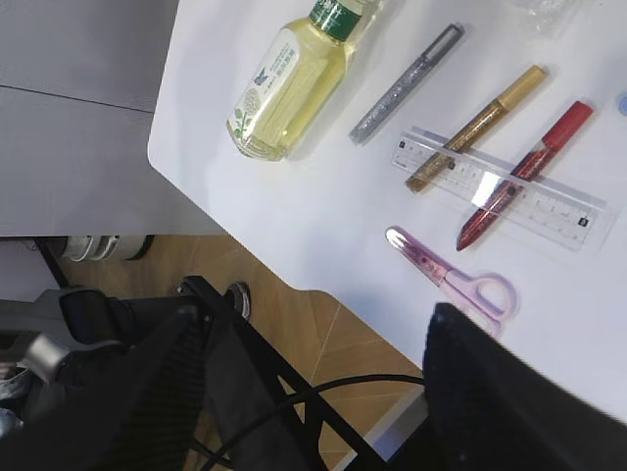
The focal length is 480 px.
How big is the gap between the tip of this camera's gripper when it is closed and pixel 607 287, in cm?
26.4

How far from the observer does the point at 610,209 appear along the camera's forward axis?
30.7 cm

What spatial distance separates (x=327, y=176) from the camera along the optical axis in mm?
490

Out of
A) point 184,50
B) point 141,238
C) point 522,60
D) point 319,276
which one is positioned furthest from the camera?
point 141,238

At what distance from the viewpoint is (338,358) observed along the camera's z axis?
145.8 cm

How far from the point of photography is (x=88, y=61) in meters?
0.983

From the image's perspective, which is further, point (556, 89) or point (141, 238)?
point (141, 238)

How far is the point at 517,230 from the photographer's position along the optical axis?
348 millimetres

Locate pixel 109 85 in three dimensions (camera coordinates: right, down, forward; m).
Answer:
(-0.444, -0.281, 1.042)

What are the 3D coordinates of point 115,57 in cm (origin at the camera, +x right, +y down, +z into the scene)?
(-41.8, -33.2, 101.0)

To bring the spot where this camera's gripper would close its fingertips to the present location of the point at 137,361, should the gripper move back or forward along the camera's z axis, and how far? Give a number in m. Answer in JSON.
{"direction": "back", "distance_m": 0.030}

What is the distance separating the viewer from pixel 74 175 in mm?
1123

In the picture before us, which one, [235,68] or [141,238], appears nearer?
[235,68]

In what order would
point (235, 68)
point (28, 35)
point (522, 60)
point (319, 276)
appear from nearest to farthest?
point (522, 60), point (319, 276), point (235, 68), point (28, 35)

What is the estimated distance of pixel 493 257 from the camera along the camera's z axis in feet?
1.186

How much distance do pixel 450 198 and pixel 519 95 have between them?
0.301 ft

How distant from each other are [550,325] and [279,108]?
0.300 metres

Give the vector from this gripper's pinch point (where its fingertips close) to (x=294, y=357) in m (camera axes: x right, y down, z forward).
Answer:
(-0.069, 0.445, 1.491)

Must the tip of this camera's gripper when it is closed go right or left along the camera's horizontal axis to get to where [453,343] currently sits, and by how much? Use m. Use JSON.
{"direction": "right", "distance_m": 0.029}

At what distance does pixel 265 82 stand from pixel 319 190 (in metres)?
0.119

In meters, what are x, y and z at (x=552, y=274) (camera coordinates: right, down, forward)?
(0.162, 0.039, 0.331)

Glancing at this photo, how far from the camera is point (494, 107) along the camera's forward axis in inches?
13.81

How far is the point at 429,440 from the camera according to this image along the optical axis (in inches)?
27.03

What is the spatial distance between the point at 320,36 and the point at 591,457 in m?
0.420

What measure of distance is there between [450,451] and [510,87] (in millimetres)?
299

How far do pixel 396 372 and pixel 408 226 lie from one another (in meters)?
0.980
